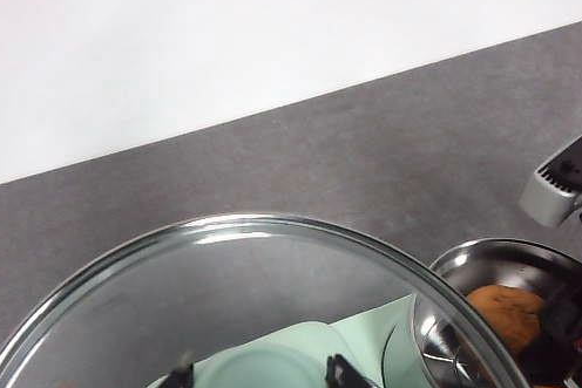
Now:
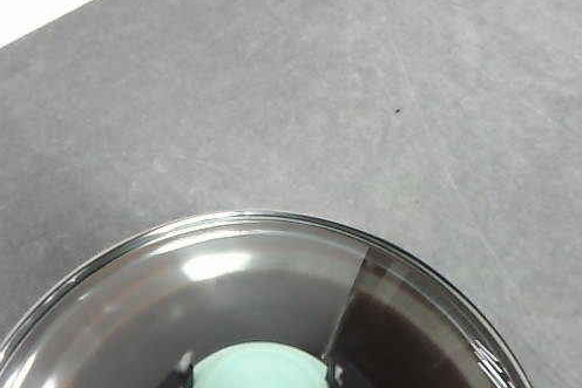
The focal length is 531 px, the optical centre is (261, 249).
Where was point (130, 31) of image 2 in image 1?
[418, 101]
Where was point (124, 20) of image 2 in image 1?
[415, 93]
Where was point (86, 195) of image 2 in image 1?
[378, 199]
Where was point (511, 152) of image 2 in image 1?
out of view
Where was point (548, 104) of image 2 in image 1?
out of view
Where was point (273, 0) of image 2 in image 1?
[521, 105]
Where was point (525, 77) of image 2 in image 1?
out of view
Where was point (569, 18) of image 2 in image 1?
out of view
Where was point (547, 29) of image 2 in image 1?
out of view
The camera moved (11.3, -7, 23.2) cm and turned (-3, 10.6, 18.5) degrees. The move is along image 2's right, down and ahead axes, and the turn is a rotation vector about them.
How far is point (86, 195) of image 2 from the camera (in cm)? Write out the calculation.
In image 1: (378, 199)
Lens distortion: small
Corrected for the turn = (378, 199) rotated by (3, -10.6, -18.5) degrees = (254, 154)
Parallax in x = 254 - 86 = 168 px
Pixels from centre = 254 - 261 = -7 px
Depth = (focal length * move right - pixels from centre * move ahead) / parallax = (531 * 11.3 - (-7) * 23.2) / 168 = (6000.3 - (-162.4)) / 168 = 6162.7 / 168 = 36.7 cm
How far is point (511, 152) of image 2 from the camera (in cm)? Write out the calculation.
In image 1: out of view, so can't triangulate
Depth by eye ≈ 40.2 cm
